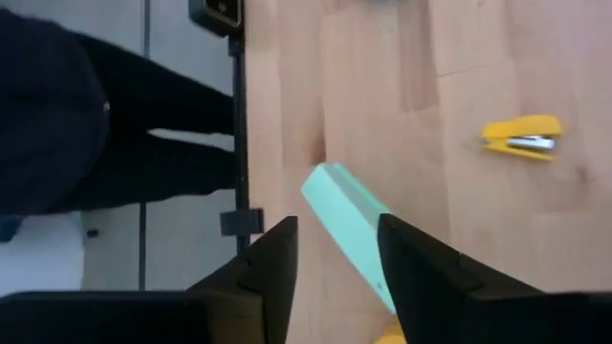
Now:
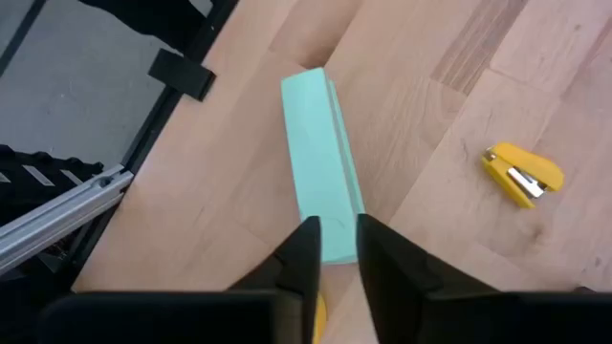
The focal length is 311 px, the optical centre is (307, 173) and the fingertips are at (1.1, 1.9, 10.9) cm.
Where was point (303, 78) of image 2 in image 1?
[314, 177]
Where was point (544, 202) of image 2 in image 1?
[562, 146]
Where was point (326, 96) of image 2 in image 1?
[333, 182]
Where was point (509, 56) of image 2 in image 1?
[446, 59]
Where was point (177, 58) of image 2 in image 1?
[233, 213]
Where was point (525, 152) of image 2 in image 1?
[509, 121]
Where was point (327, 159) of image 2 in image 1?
[360, 227]
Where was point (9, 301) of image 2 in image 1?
out of view
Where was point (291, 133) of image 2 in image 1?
[328, 226]
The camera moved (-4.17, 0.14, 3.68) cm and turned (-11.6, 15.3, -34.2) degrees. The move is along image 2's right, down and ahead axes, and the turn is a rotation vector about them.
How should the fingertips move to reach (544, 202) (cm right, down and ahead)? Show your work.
In image 1: (562, 146)
Lens distortion: small
Corrected for the turn = (562, 146) rotated by (11.6, -15.3, 34.2) degrees = (441, 198)
Disparity in x = 441 - 544 = -103 px
Pixels from centre = 441 - 307 = 134 px
Depth = (focal length * move right - pixels from centre * move ahead) / disparity = (311 * (-4.17) - 134 * 3.68) / (-103) = (-1296.87 - 493.12) / (-103) = -1789.99 / (-103) = 17.4 cm
Right of the camera = (x - centre x) * depth / focal length = (544 - 307) * 17.4 / 311 = 13.3 cm
Down from the camera = (y - centre y) * depth / focal length = (202 - 173) * 17.4 / 311 = 1.6 cm
From the fingertips = (right, down, depth) - fingertips = (13.3, 1.6, 17.4) - (1.1, 1.9, 10.9) = (12.2, -0.3, 6.5) cm
If I closed now, would that point be between the fingertips? no
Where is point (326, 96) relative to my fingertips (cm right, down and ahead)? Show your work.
In image 1: (333, 182)
Lens distortion: small
Corrected for the turn = (333, 182) rotated by (11.6, -15.3, 34.2) degrees = (263, 110)
Disparity in x = 263 - 326 = -63 px
Pixels from centre = 263 - 307 = -44 px
Depth = (focal length * move right - pixels from centre * move ahead) / disparity = (311 * (-4.17) - (-44) * 3.68) / (-63) = (-1296.87 - (-161.92)) / (-63) = -1134.95 / (-63) = 18.0 cm
Right of the camera = (x - centre x) * depth / focal length = (326 - 307) * 18.0 / 311 = 1.1 cm
Down from the camera = (y - centre y) * depth / focal length = (96 - 173) * 18.0 / 311 = -4.5 cm
From the fingertips = (right, down, depth) - fingertips = (1.1, -4.5, 18.0) - (1.1, 1.9, 10.9) = (0.0, -6.4, 7.1) cm
If I closed now, would that point be between the fingertips? no
